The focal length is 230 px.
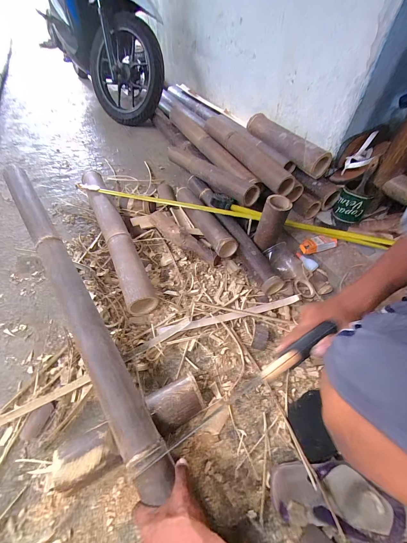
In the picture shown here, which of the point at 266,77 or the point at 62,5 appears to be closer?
the point at 266,77

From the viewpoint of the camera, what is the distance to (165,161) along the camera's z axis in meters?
1.097

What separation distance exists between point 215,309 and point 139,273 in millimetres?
232

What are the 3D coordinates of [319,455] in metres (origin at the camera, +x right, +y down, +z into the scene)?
(0.220, 0.349, 0.434)

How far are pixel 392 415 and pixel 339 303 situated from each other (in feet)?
0.874

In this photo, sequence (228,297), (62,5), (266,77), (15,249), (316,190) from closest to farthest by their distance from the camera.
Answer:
1. (228,297)
2. (15,249)
3. (316,190)
4. (266,77)
5. (62,5)

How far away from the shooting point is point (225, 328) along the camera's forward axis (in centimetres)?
59.8

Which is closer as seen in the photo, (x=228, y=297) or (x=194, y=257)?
(x=228, y=297)

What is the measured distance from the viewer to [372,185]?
751 mm

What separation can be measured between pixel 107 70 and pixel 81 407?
1400mm

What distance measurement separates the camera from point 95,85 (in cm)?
127.5

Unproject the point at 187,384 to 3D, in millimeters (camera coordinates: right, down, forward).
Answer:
(-32, 233, 470)

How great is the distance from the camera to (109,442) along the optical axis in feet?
1.356

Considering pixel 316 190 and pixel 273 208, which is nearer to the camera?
pixel 273 208

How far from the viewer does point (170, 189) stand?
3.248ft

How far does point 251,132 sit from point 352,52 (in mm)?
373

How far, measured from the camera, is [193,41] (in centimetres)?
134.9

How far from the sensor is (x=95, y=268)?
0.700 meters

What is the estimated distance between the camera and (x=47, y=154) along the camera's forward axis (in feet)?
3.540

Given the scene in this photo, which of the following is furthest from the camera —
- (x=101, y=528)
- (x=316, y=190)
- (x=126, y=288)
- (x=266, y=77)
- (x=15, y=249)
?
(x=266, y=77)

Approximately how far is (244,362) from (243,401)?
84mm

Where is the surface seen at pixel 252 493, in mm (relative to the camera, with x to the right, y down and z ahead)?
(89, 402, 414)
